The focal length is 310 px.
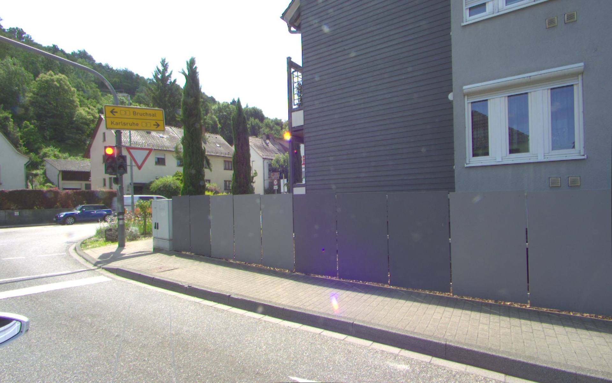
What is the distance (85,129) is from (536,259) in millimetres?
73267

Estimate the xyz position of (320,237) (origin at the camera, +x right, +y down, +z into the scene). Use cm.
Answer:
(25, 68, 555)

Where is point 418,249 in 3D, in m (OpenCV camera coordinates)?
(1.67, 0.74, 4.67)

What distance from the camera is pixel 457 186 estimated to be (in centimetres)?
727

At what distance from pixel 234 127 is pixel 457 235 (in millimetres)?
9501

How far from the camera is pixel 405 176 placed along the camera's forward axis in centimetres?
793

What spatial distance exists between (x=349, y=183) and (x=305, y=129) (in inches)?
86.7

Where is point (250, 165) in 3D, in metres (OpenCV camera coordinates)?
(-2.18, -1.19, 12.10)

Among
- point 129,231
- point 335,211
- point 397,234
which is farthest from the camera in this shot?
point 129,231

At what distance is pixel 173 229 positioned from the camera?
8.45 meters

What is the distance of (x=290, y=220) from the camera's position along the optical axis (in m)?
5.91

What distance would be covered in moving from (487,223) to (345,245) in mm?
2149

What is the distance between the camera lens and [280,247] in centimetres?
607

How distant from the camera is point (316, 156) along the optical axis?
30.8ft

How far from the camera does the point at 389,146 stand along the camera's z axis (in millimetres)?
8159

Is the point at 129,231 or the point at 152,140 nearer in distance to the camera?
the point at 129,231

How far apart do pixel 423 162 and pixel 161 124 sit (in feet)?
28.1

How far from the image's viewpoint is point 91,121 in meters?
61.2

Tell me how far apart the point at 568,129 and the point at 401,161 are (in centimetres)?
332

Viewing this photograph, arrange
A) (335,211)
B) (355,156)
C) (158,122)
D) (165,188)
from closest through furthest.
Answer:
(335,211)
(355,156)
(158,122)
(165,188)

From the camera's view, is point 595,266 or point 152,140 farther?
point 152,140

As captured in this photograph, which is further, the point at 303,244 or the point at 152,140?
the point at 152,140

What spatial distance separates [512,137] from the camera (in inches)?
230
